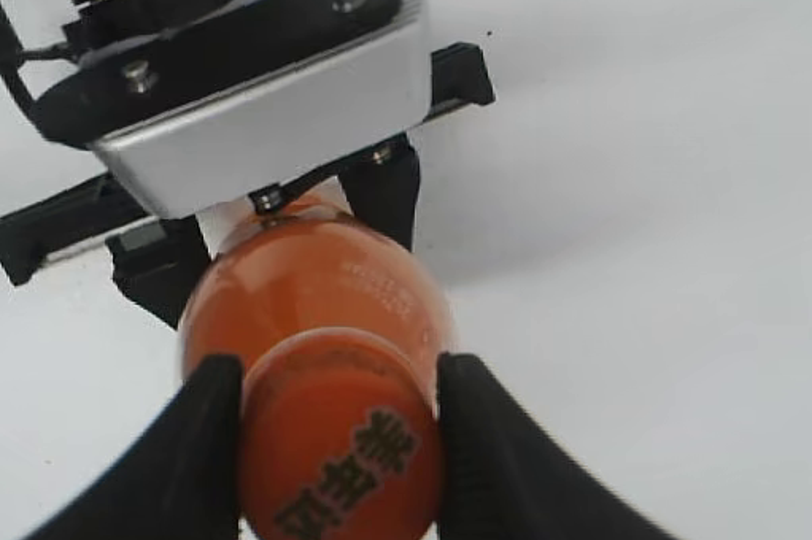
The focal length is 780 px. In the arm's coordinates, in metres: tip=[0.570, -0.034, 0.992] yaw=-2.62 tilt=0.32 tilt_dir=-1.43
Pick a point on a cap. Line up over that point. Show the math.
Cap: at (339, 474)
Going straight down, the gripper lands at: (342, 411)
Error right in the picture ≈ -0.003 m
Error up in the picture ≈ -0.002 m
Picture right, in the arm's axes = (cos(yaw), sin(yaw)) = (cos(-2.62), sin(-2.62)) = (-0.867, -0.498)
Picture up, in the arm's axes = (-sin(yaw), cos(yaw)) = (0.498, -0.867)
Move = error right × picture right + error up × picture up = -0.003 × (-0.867, -0.498) + (-0.002) × (0.498, -0.867) = (0.002, 0.003) m
New position = tip + move = (0.570, -0.034) + (0.002, 0.003) = (0.572, -0.031) m
Distance to move = √(0.002² + 0.003²) = 0.004 m
Lined up before the move (within 0.02 m)? 0.004 < 0.02, so yes
